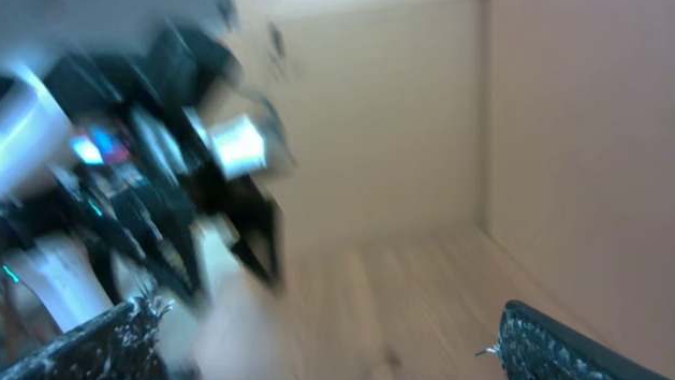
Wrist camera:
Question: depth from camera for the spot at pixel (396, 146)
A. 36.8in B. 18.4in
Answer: A

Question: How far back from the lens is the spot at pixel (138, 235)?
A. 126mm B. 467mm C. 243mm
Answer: C

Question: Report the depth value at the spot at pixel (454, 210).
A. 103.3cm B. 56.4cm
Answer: A

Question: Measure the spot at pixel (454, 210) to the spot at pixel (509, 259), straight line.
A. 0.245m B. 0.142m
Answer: A

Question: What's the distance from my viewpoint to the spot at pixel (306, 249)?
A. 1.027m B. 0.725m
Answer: A

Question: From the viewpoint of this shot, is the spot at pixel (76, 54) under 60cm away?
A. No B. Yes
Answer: B

